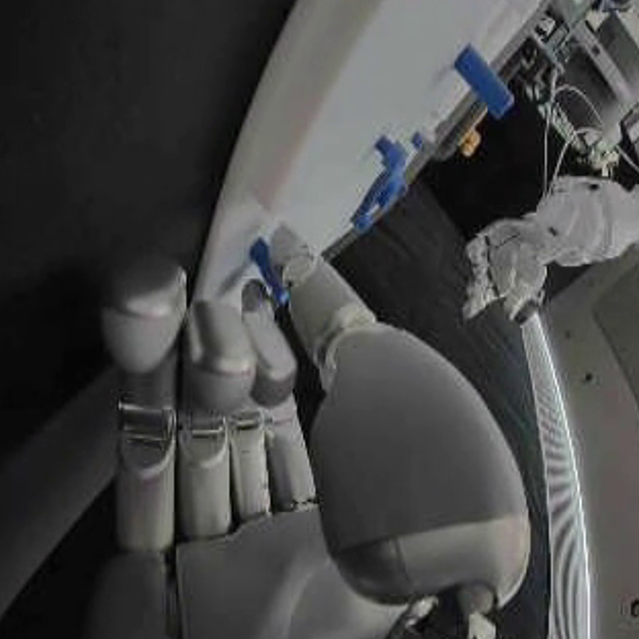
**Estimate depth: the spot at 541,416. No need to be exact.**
1.7 metres

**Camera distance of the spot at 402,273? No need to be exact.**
1.4 metres

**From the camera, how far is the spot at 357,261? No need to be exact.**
1.2 metres

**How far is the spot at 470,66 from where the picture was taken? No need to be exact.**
0.1 metres

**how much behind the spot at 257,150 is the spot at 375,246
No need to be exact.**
1.2 metres

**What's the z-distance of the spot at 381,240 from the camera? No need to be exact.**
1.4 metres

